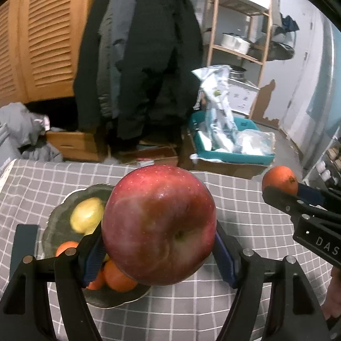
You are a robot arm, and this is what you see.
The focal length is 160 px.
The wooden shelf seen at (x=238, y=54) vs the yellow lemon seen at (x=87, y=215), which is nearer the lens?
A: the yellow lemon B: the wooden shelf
A

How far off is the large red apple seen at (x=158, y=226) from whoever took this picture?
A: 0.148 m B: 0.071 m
B

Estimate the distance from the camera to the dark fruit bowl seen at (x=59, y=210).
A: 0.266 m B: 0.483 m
A

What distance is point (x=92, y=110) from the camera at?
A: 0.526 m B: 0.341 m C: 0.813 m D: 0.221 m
A

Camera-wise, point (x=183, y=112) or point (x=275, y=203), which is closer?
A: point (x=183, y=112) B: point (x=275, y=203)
B

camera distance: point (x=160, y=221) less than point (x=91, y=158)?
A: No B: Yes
B

